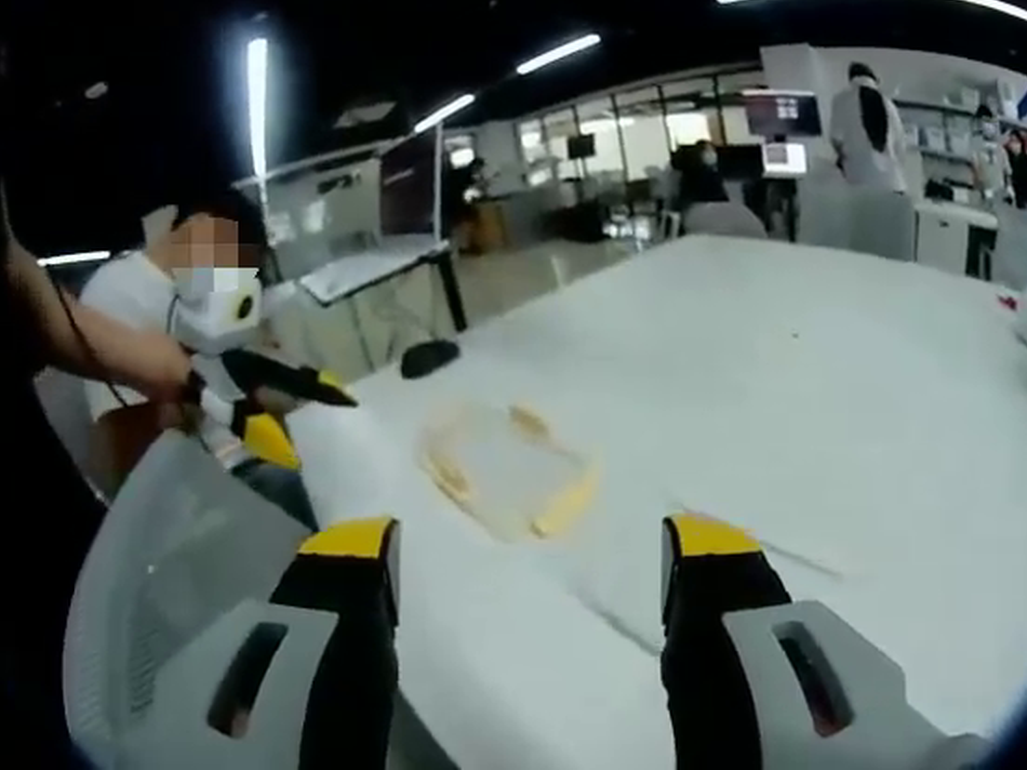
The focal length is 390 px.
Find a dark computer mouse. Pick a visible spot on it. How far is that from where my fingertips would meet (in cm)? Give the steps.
Where the fingertips would meet: pixel (559, 496), depth ≈ 12.8 cm
Dark computer mouse: pixel (428, 358), depth ≈ 58.8 cm
Ahead = object depth - fingertip depth = 58.8 - 12.8 = 46.0 cm
Right of the fingertips ≈ -16.1 cm
Down from the fingertips ≈ -2.1 cm
Distance = sqrt(ahead^2 + right^2 + down^2) = sqrt(46.0^2 + (-16.1)^2 + (-2.1)^2) = 48.8 cm
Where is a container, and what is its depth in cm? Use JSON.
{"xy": [506, 467], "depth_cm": 36.0}
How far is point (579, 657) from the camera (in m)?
0.179
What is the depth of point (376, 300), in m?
0.990
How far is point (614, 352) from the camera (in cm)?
53.9
